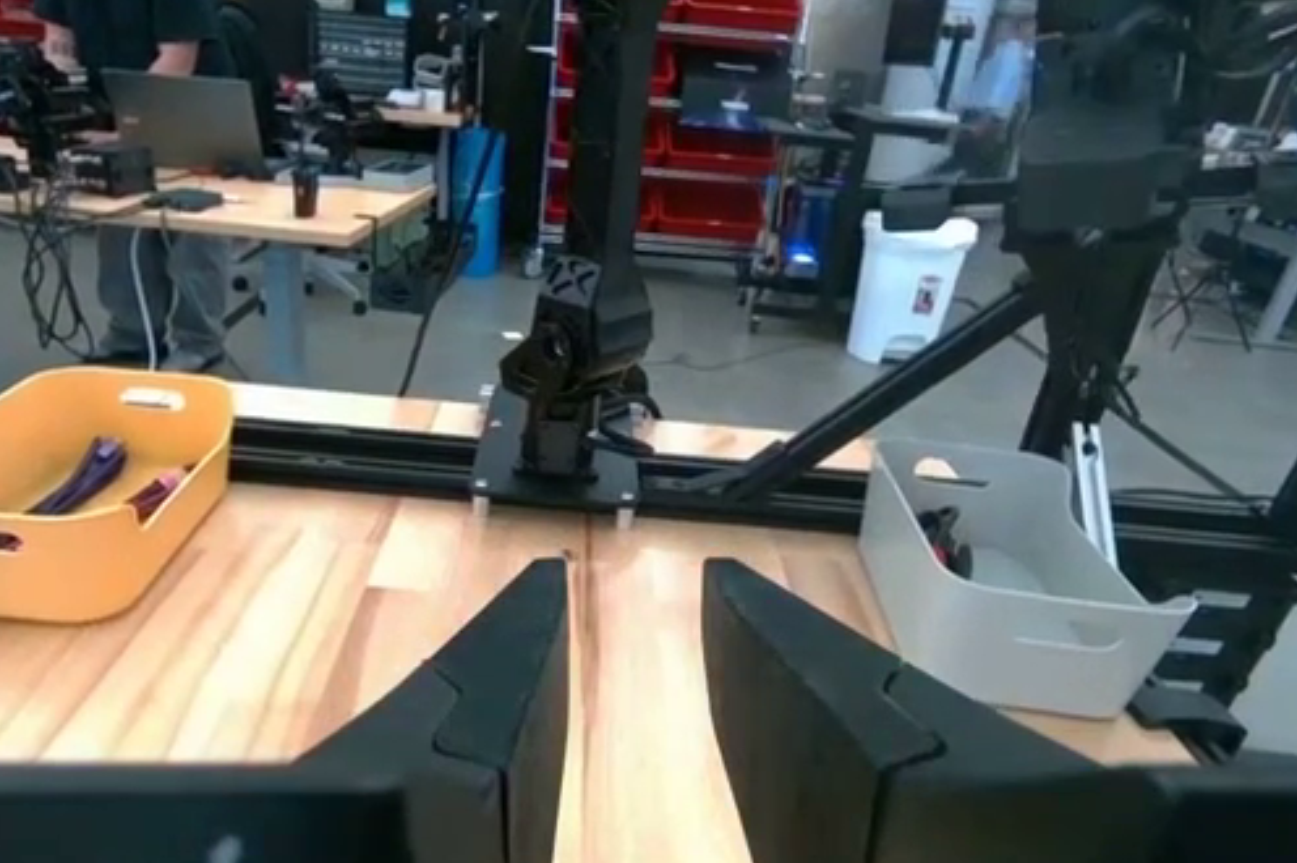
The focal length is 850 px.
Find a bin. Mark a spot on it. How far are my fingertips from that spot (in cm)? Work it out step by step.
Where the fingertips would meet: pixel (642, 602), depth ≈ 11.0 cm
Bin: pixel (913, 260), depth ≈ 336.3 cm
Forward = object depth - fingertip depth = 336.3 - 11.0 = 325.3 cm
Right of the fingertips ≈ 138.7 cm
Down from the fingertips ≈ -79.6 cm
Total distance = √(forward² + right² + down²) = √(325.3² + 138.7² + (-79.6)²) = 362.5 cm
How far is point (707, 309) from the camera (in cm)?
404.1
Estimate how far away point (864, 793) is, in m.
0.062
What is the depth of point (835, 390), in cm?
323.0
